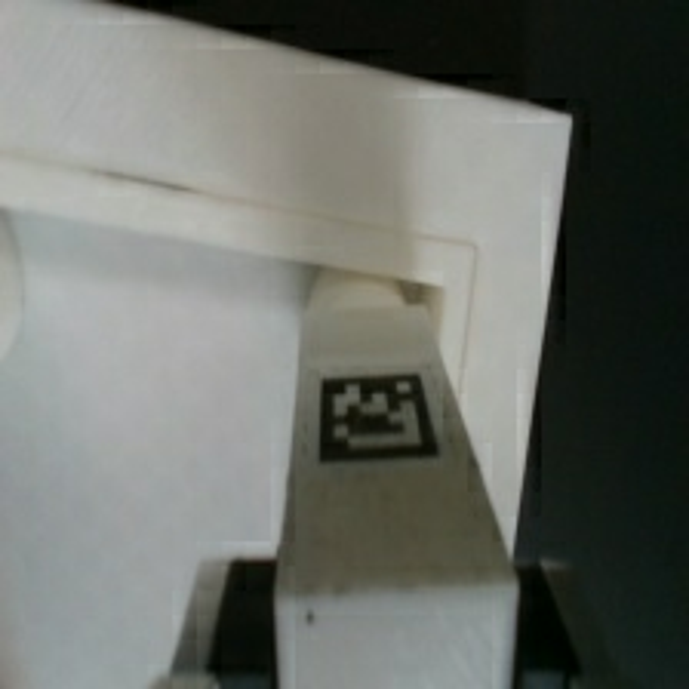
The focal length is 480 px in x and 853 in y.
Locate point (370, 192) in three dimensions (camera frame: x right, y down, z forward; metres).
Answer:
(0.005, -0.021, 0.123)

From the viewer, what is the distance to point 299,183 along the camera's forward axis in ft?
0.40

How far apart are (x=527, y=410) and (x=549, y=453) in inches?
1.59

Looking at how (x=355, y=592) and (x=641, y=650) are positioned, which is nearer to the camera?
(x=355, y=592)

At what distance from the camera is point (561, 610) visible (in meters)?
0.08

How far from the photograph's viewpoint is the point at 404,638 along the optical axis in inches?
2.48

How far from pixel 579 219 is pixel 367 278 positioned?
0.08 meters

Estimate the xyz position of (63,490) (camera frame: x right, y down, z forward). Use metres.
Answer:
(-0.093, 0.028, 0.158)

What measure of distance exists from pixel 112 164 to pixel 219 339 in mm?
47

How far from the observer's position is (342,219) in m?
0.12

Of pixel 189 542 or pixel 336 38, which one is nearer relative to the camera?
pixel 336 38

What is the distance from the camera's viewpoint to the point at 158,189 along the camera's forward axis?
119mm

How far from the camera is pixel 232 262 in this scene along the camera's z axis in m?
0.15

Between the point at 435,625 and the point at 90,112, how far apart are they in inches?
4.00

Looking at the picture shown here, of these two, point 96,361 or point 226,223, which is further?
point 96,361

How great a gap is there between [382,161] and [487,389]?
47 mm

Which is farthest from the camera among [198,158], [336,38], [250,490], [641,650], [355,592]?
[641,650]

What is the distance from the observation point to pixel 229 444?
16.0cm

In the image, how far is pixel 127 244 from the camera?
146 mm

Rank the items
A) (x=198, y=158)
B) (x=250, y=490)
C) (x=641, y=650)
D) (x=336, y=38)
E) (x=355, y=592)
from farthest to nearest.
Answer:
(x=641, y=650)
(x=250, y=490)
(x=336, y=38)
(x=198, y=158)
(x=355, y=592)

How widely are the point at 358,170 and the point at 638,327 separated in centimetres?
10.8

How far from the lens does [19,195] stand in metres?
0.12

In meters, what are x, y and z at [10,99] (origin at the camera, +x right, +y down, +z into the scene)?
(-0.078, -0.031, 0.112)
